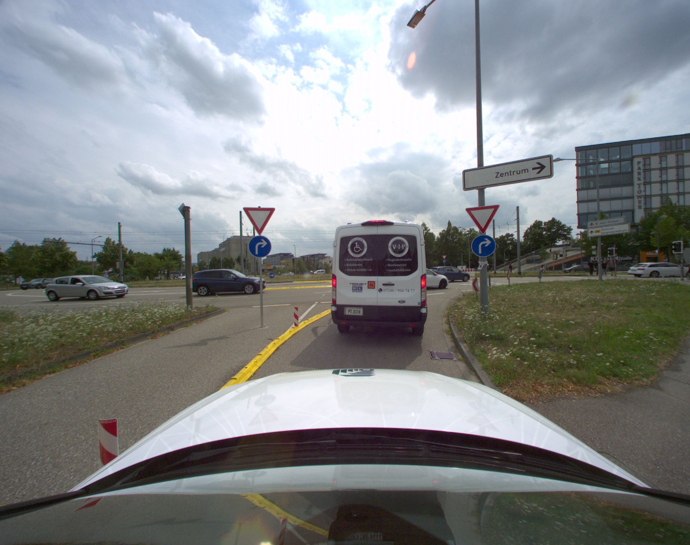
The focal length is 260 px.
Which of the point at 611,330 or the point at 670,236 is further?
the point at 670,236

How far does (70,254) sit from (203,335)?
217 feet

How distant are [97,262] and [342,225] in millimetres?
75886

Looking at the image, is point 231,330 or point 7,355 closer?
point 7,355

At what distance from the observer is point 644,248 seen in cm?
5003

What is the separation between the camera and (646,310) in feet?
22.9

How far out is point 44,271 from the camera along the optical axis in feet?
157

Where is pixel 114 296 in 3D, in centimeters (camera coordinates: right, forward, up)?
(-1470, 1612, -158)

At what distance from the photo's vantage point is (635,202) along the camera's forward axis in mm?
58708

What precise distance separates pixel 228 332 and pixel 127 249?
7573 centimetres

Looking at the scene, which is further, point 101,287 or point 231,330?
point 101,287

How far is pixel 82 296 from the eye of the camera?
49.1ft

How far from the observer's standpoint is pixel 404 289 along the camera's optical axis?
511 cm

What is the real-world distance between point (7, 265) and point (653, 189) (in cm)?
12644

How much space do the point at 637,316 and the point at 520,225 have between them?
3033cm

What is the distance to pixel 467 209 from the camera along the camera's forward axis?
709cm

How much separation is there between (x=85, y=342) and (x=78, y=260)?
231 feet

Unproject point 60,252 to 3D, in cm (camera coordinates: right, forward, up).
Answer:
(-5584, 4977, 341)

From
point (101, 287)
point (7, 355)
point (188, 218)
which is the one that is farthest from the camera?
point (101, 287)

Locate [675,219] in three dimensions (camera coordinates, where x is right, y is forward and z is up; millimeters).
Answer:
(55509, 43975, 8649)

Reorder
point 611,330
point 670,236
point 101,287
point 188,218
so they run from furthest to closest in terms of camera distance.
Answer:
point 670,236 → point 101,287 → point 188,218 → point 611,330

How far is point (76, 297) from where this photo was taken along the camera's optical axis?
15108 millimetres

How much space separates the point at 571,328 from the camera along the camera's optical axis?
550 cm
